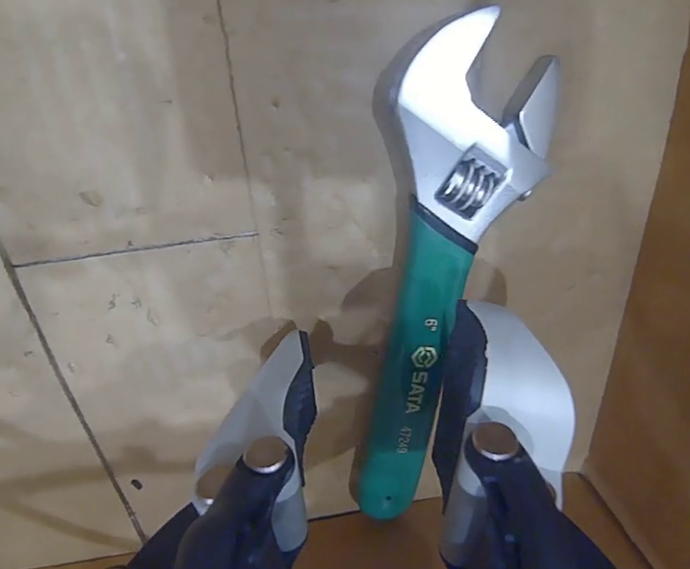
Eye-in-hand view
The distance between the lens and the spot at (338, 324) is 13.5 cm.
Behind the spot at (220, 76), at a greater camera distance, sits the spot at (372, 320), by 2.5 cm.
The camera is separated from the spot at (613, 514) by 15.2 cm.
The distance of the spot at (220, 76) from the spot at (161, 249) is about 4.4 cm.
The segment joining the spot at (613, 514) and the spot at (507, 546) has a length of 12.0 cm.
